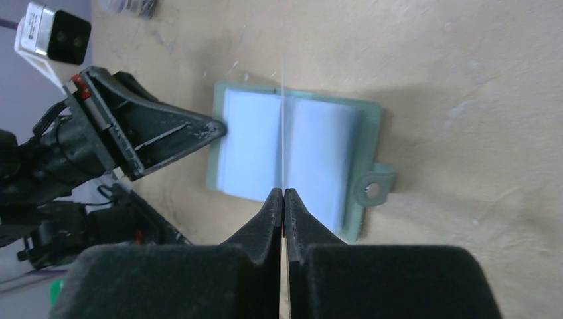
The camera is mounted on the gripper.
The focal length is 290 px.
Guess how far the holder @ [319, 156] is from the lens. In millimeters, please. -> 215 mm.
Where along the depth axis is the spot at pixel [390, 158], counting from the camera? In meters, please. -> 0.195 m.
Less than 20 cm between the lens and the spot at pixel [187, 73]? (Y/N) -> N.
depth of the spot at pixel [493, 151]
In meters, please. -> 0.156 m.
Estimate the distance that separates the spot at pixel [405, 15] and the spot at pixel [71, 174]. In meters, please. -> 0.303 m.
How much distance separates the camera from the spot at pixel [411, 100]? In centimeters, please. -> 18.1 cm.
